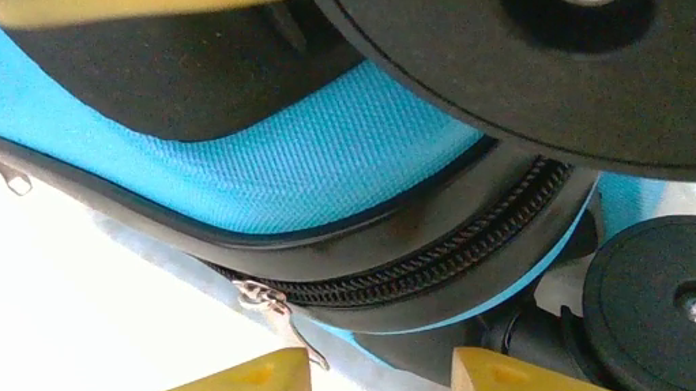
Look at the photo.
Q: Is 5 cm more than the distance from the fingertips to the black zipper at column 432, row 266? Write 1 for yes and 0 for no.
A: 1
